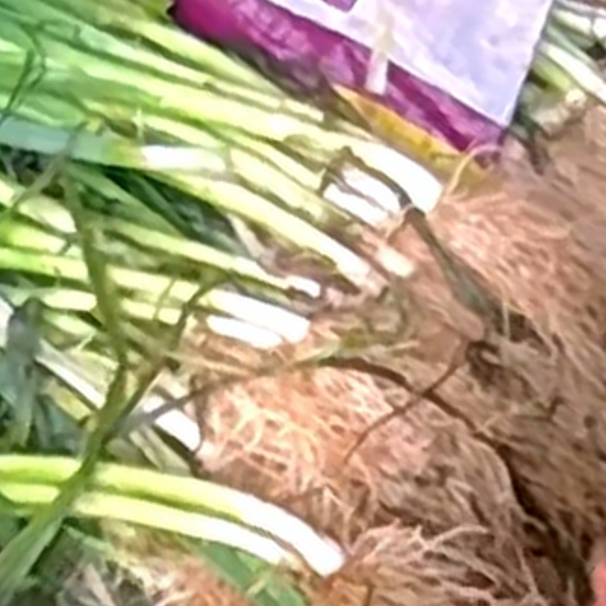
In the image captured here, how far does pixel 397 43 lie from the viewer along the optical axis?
0.677 metres

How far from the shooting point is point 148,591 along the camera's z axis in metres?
0.525

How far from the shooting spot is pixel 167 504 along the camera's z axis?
0.520 m

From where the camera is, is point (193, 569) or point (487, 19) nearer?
point (193, 569)

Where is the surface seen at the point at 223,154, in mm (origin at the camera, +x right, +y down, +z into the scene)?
(-38, -71, 640)

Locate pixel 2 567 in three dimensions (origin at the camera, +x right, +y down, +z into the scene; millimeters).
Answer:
(-118, 103, 539)

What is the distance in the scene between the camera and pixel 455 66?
2.228 ft

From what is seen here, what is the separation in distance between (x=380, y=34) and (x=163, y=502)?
279 millimetres

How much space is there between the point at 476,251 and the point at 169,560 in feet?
0.643

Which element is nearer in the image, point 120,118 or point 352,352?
point 352,352

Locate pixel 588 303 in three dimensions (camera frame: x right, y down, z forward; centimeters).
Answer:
(13.4, 0.0, 65.3)

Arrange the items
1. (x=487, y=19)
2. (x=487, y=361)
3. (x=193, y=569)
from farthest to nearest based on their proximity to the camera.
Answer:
1. (x=487, y=19)
2. (x=487, y=361)
3. (x=193, y=569)

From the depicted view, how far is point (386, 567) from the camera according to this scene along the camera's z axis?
1.629ft

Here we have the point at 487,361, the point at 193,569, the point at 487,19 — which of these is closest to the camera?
the point at 193,569

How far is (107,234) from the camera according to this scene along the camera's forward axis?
619 millimetres

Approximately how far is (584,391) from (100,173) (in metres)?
0.250

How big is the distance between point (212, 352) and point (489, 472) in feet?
0.407

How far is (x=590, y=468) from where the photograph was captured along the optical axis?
633 millimetres

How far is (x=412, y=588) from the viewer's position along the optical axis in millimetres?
491

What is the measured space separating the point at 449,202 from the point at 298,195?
0.072m

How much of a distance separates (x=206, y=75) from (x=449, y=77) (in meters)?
0.123

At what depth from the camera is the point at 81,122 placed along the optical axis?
642 mm

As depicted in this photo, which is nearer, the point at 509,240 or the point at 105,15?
the point at 509,240
